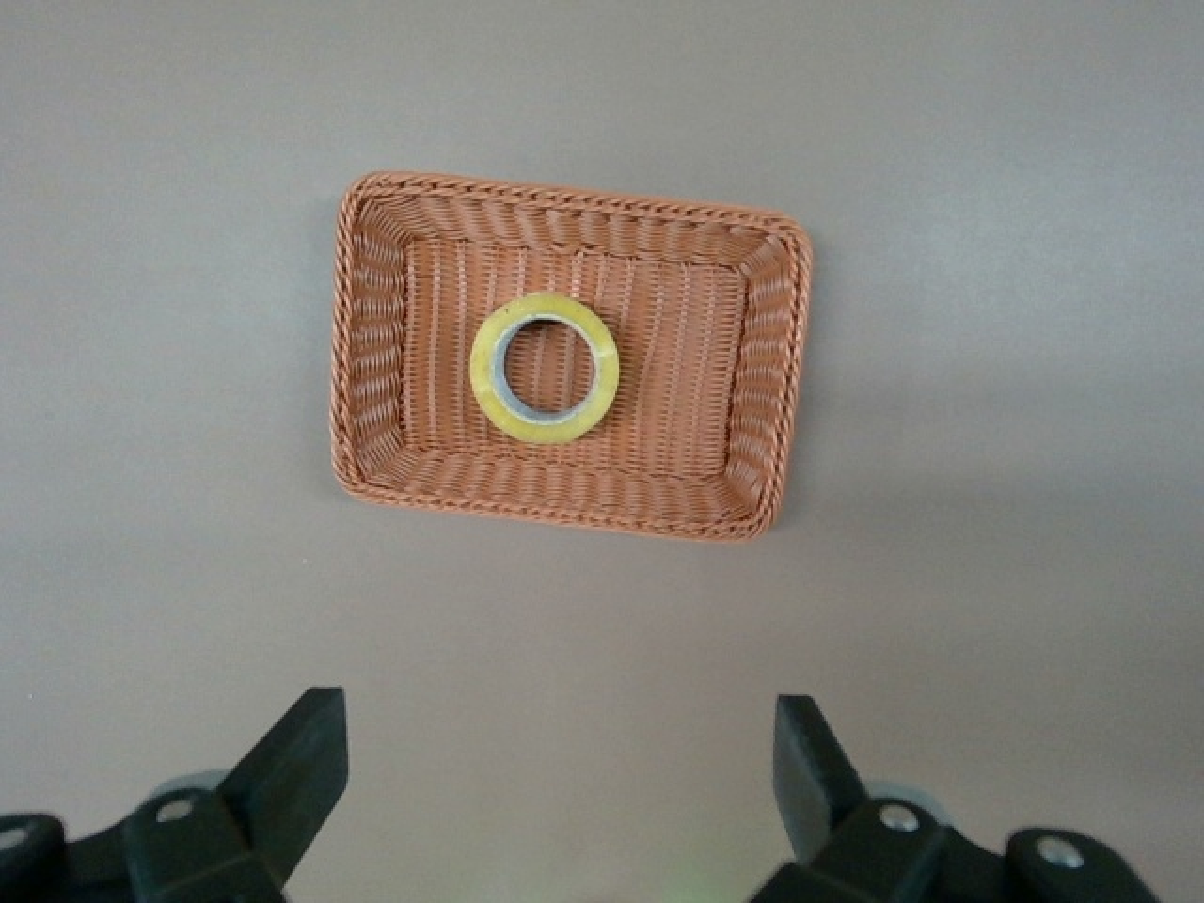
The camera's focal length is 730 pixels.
Which would be less likely to stick out past the edges of a small coaster if placed on it, the brown basket at pixel [697, 286] or the tape?
the tape
Held up at the same distance, which would hide a larger area of the wall behind it, the brown basket at pixel [697, 286] or the tape?
the brown basket
